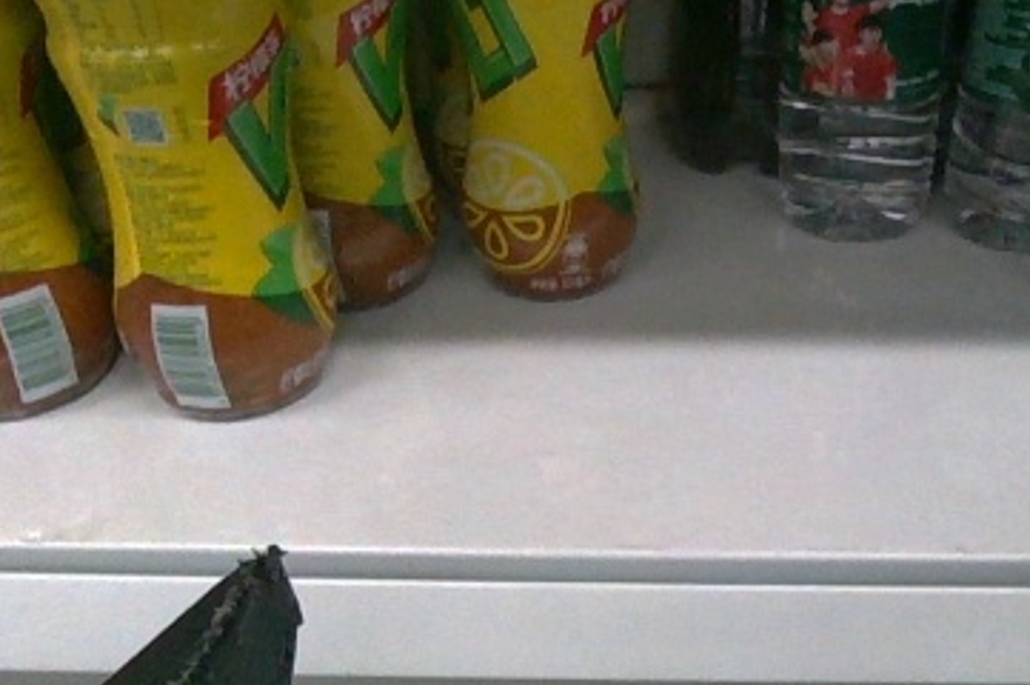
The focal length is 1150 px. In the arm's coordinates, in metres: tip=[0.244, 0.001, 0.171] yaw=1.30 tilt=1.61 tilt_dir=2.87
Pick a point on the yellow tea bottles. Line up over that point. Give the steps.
Yellow tea bottles: at (178, 64)
Where the gripper would land: below the image
Gap right in the image ≈ -0.132 m
Gap up in the image ≈ 0.226 m
Image right, in the arm's axes = (cos(yaw), sin(yaw)) = (cos(1.30), sin(1.30)) = (0.267, 0.964)
Image up, in the arm's axes = (-sin(yaw), cos(yaw)) = (-0.964, 0.267)
Move = gap right × image right + gap up × image up = -0.132 × (0.267, 0.964) + 0.226 × (-0.964, 0.267) = (-0.253, -0.067) m
Target = tip + move = (0.244, 0.001) + (-0.253, -0.067) = (-0.009, -0.066) m
Distance to move = √((-0.253)² + (-0.067)²) = 0.262 m
Lined up before moving (within 0.02 m)? 0.262 ≥ 0.02, so no
